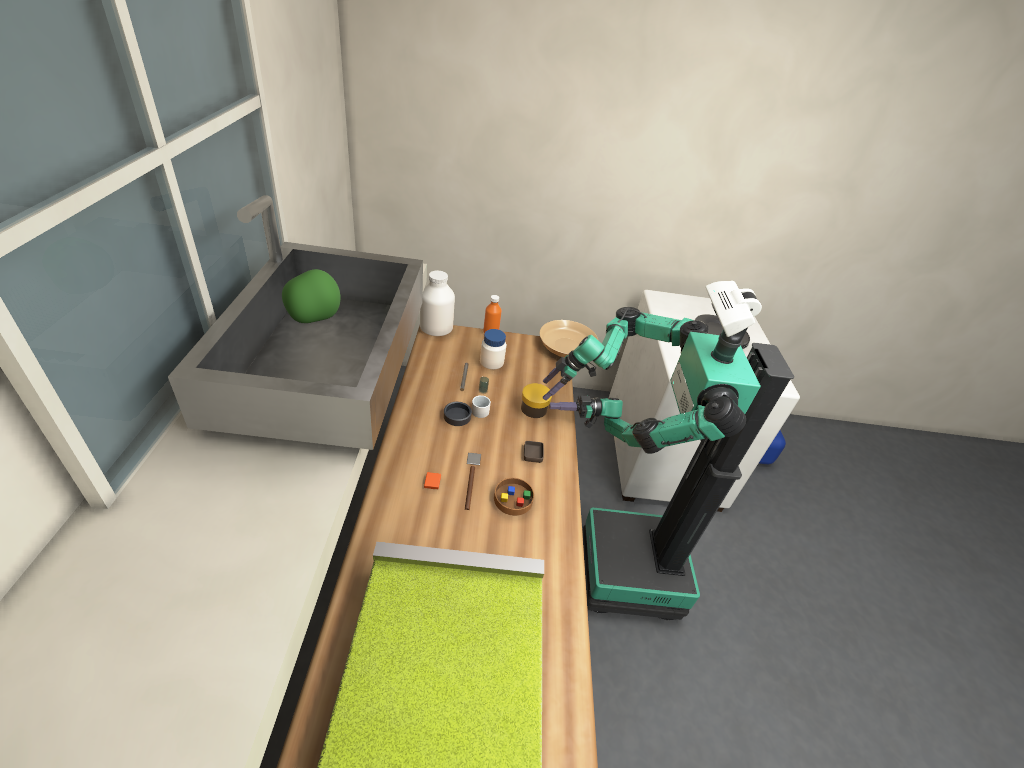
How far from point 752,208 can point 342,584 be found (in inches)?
99.38

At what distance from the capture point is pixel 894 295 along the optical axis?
2931 mm

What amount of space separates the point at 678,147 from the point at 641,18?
56.2cm

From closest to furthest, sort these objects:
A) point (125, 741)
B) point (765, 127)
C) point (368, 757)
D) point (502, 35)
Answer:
1. point (125, 741)
2. point (368, 757)
3. point (502, 35)
4. point (765, 127)

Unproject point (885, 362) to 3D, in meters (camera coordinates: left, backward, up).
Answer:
(-2.289, -3.224, 0.132)

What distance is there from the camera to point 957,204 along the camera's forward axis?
2.597m

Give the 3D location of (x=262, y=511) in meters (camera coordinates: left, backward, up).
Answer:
(0.542, -1.142, -0.277)

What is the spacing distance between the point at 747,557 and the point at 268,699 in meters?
2.373

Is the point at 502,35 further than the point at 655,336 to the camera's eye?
Yes

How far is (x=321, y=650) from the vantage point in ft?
4.106

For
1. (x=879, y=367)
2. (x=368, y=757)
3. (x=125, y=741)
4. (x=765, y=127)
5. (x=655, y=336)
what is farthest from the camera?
(x=879, y=367)

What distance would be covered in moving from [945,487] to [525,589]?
3.168 meters

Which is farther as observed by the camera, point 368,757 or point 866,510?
point 866,510

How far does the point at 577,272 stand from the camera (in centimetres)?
292.8

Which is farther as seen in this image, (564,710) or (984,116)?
(984,116)

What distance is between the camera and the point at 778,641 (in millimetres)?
2304

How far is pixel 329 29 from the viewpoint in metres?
2.136

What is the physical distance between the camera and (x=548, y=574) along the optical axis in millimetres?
1475

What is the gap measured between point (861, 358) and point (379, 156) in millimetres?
3012

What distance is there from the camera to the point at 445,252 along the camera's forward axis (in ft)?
9.472

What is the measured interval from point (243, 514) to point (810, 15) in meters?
2.720

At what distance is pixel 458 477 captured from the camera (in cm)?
169.7

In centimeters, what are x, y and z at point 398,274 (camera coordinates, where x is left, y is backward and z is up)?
(36.3, -168.3, 35.0)
